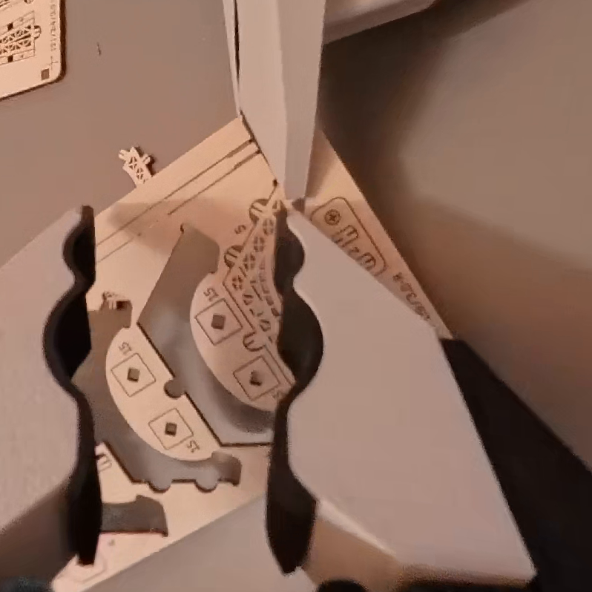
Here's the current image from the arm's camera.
extra depth of the point at (123,524) over the point at (501,467) ... 91 mm
the point at (255,584) distance from viewpoint ... 187 mm
more distant of the point at (35,50) / the point at (581,231) ... the point at (35,50)
